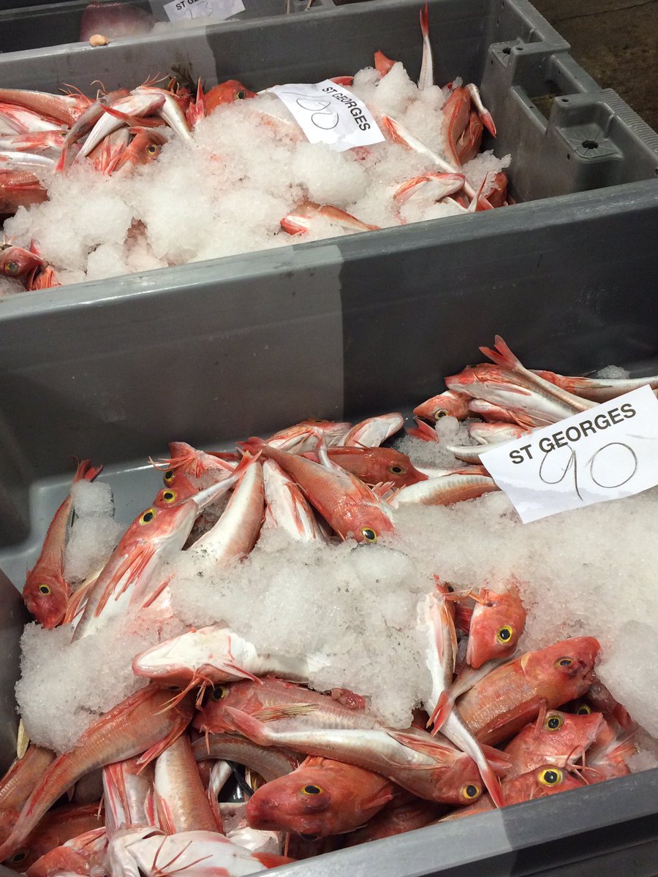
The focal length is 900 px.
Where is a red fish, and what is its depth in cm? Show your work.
Pixel: (51, 563)
Endpoints: (39, 621), (84, 460)
Apparent size = sqrt((84 - 39)**2 + (621 - 460)**2) = 167 px
Physical size ~ 20.4 cm
Distance = focal length * physical size / apparent size = 900 * 20.4 / 167 = 109.9 cm
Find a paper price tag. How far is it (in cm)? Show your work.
Pixel: (330, 115)
Endpoints: (273, 86), (382, 140)
Apparent size = sqrt((382 - 273)**2 + (140 - 86)**2) = 122 px
Physical size ~ 19.7 cm
Distance = focal length * physical size / apparent size = 900 * 19.7 / 122 = 145.3 cm
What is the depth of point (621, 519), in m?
1.08
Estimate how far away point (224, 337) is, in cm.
119.7
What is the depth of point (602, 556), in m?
1.05
